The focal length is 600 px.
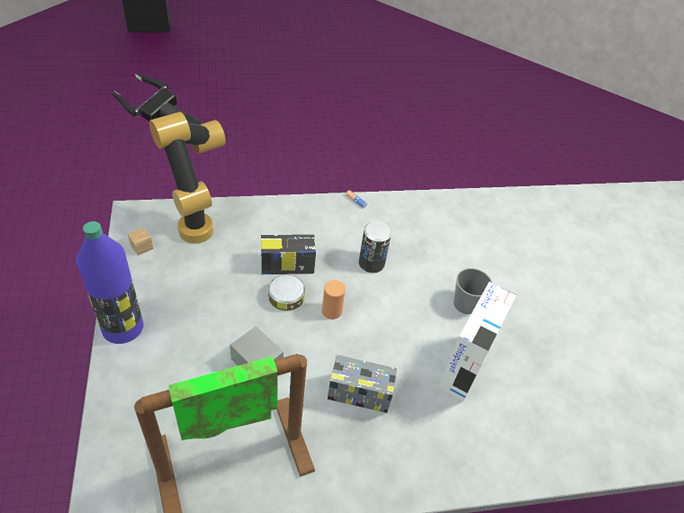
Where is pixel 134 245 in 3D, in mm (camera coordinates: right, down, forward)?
(-495, -27, 1430)

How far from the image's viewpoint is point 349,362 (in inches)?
47.97

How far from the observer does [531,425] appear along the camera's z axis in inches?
49.03

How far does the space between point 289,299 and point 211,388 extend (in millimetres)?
465

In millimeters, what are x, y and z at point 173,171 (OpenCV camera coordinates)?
(-391, -197, 1391)

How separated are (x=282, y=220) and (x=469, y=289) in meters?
0.512

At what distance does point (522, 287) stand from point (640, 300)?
0.977ft

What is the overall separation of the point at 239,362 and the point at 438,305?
1.607ft

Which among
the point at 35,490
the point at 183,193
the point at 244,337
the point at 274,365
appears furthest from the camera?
the point at 35,490

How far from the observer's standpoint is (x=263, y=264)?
4.651 ft

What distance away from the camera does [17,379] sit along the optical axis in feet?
6.750

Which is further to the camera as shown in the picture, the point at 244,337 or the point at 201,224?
the point at 201,224

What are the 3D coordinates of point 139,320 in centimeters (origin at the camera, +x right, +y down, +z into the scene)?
(-43.3, 13.8, 128.7)

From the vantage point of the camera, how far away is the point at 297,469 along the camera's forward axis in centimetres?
113.4

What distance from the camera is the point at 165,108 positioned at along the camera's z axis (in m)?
1.504

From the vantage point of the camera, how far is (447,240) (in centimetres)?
158.2

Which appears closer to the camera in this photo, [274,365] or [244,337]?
[274,365]

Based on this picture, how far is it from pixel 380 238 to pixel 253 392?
1.825 ft

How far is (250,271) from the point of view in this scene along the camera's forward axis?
1.451 meters

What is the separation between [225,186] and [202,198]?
4.631 ft

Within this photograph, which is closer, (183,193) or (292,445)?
(292,445)

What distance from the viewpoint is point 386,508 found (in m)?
1.104

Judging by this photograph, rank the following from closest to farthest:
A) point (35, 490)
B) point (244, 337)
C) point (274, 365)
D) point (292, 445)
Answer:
point (274, 365)
point (292, 445)
point (244, 337)
point (35, 490)
